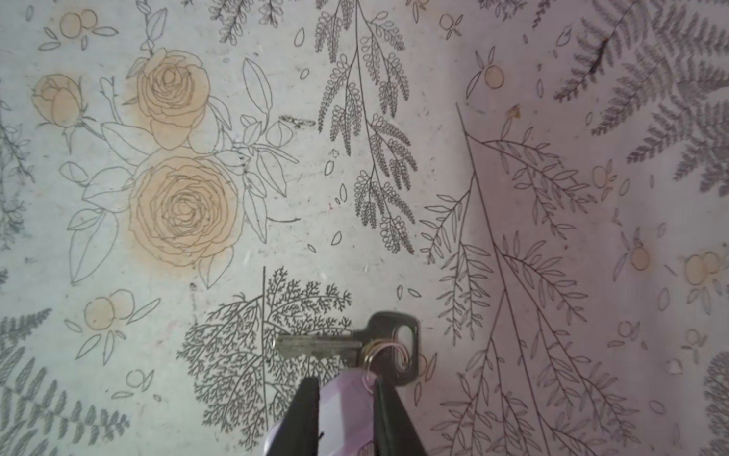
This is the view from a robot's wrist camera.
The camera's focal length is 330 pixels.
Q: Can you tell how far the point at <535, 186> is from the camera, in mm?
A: ~133 mm
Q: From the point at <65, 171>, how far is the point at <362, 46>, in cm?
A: ~11.7 cm
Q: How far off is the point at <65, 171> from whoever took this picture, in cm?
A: ~11.0 cm
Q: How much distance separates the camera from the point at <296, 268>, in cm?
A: ~12.1 cm
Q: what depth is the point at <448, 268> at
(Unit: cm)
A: ~12.8 cm
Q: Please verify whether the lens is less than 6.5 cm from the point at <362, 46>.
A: No
